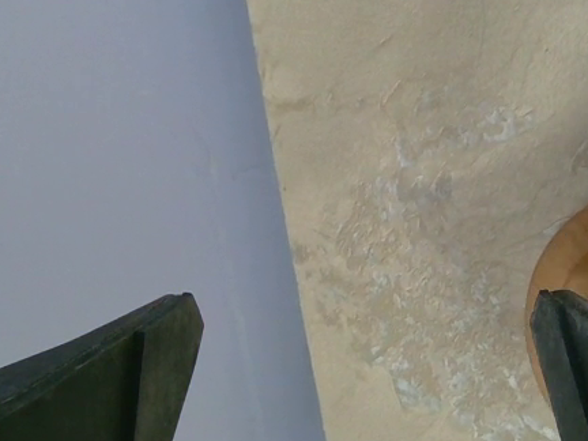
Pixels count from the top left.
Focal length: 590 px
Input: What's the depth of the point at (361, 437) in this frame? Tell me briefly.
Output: Estimated at 251 millimeters.
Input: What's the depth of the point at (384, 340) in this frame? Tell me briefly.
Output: Estimated at 228 millimeters.
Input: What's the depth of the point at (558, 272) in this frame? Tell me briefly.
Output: Estimated at 159 millimeters.
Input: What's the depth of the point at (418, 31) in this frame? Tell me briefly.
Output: Estimated at 186 millimeters.
